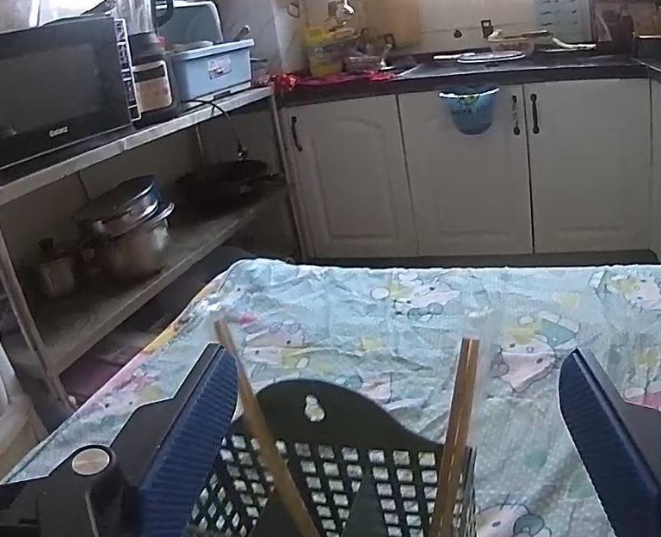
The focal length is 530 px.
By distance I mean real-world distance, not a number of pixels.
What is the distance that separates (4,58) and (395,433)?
0.985 meters

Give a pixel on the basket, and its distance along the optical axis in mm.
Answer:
[351, 533], 256 mm

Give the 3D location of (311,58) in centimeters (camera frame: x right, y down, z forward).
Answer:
(-9.8, -89.3, 214.6)

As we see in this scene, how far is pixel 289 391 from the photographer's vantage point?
288mm

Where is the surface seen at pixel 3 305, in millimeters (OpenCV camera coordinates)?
(-770, 101, 1069)

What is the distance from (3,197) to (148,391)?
54.6cm

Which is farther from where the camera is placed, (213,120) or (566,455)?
(213,120)

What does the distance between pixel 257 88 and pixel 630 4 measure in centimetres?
144.7

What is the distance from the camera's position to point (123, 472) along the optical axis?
79 millimetres

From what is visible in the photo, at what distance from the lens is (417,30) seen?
6.678ft

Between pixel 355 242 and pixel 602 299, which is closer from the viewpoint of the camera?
pixel 602 299

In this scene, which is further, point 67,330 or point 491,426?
point 67,330

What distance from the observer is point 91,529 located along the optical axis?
0.211ft

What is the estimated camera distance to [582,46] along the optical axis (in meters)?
1.688

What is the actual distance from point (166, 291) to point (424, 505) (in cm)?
125.5

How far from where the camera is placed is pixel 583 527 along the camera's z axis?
0.308 m

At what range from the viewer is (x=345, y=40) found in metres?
1.963

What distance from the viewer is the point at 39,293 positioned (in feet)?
4.080
